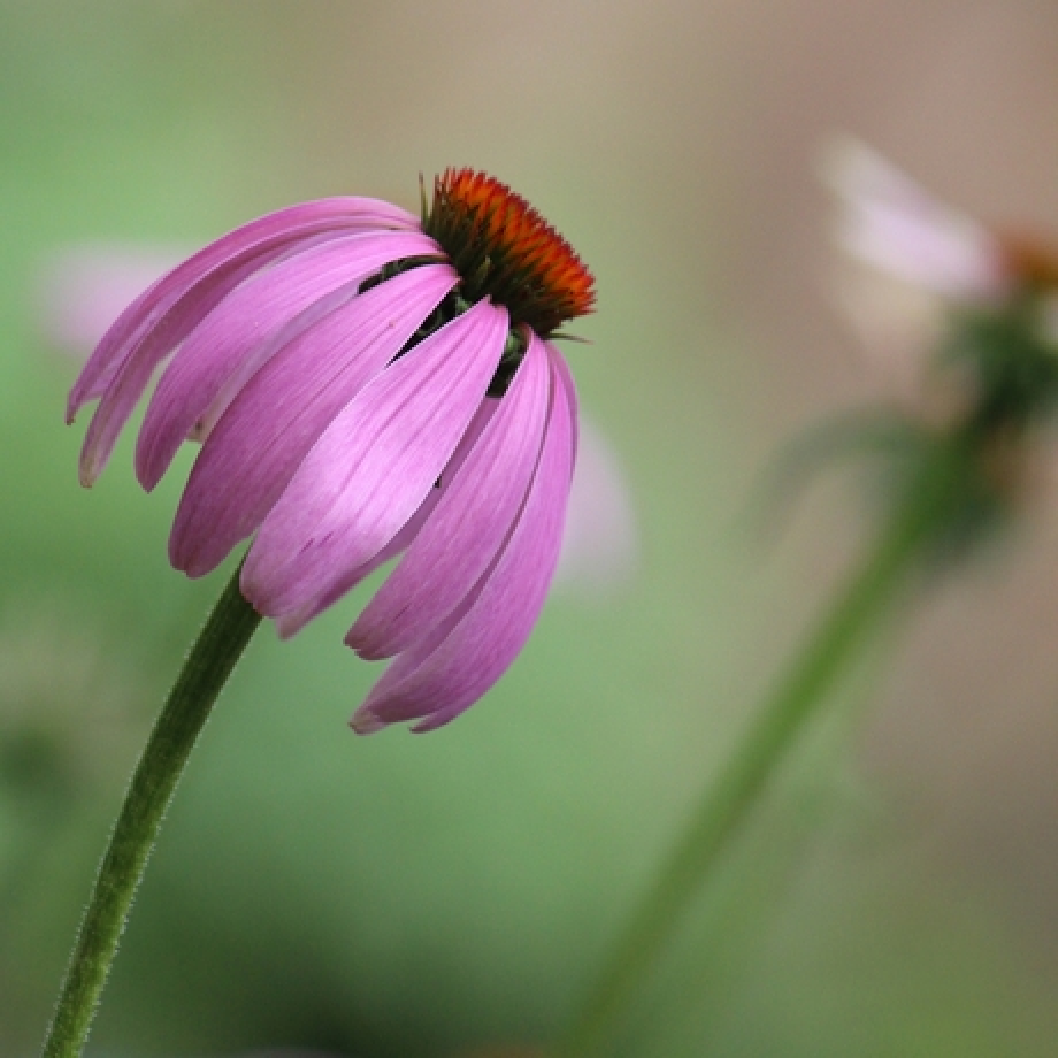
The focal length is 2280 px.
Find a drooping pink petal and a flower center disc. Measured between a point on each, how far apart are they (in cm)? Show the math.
Drooping pink petal: at (491, 603), depth ≈ 26.1 cm
Flower center disc: at (507, 251), depth ≈ 28.7 cm
Offset in the image plane ≈ 4.4 cm
Depth offset = 28.7 - 26.1 = 2.6 cm
Total distance = √(offset in the image plane² + depth offset²) = √(4.4² + 2.6²) = 5.1 cm
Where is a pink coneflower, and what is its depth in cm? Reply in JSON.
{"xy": [369, 424], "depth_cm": 25.6}
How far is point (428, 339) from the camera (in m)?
0.266
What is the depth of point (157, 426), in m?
0.260
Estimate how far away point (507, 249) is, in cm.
28.7
